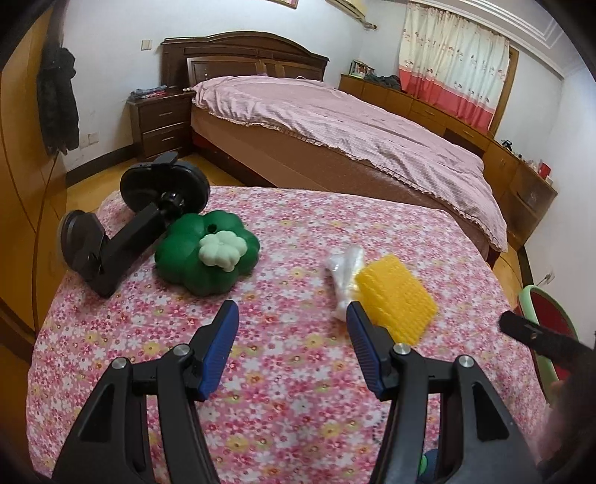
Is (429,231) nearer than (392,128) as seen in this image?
Yes

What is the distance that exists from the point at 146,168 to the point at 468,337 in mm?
377

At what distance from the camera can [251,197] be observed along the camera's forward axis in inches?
11.19

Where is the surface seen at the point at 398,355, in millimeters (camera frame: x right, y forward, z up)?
(38, 72, -40)

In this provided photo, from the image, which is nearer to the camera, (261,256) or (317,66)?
(261,256)

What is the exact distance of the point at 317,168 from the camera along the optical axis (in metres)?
0.90

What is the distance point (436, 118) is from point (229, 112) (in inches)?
101.63

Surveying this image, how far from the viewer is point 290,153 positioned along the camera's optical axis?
0.95m

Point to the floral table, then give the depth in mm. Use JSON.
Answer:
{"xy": [298, 391], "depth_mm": 132}

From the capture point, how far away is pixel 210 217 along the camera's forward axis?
208mm

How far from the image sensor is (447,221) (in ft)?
1.12

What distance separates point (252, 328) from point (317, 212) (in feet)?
0.55

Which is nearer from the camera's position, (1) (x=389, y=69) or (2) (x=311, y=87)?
(2) (x=311, y=87)

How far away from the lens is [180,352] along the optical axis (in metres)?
0.07

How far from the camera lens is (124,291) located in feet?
0.51

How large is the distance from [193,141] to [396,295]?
68.55 inches

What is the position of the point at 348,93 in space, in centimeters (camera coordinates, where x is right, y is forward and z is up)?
(79.0, 277.5, 225.5)

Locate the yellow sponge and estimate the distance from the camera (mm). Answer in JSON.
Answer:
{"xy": [395, 298], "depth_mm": 162}

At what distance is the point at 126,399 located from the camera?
4.5 centimetres
